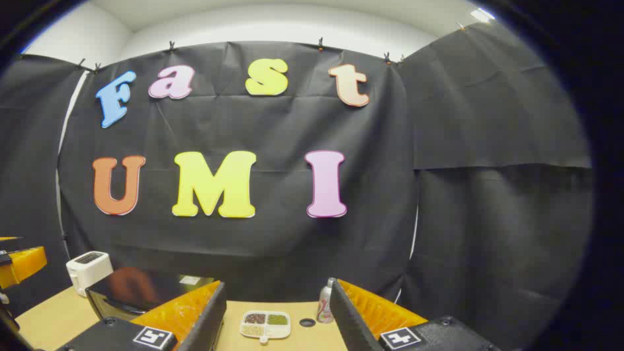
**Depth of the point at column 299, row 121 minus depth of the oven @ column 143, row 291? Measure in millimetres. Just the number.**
534

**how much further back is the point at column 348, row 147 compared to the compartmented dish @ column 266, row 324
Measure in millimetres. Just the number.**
370

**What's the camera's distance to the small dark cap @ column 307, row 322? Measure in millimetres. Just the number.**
539

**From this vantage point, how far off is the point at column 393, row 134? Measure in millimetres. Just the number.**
918

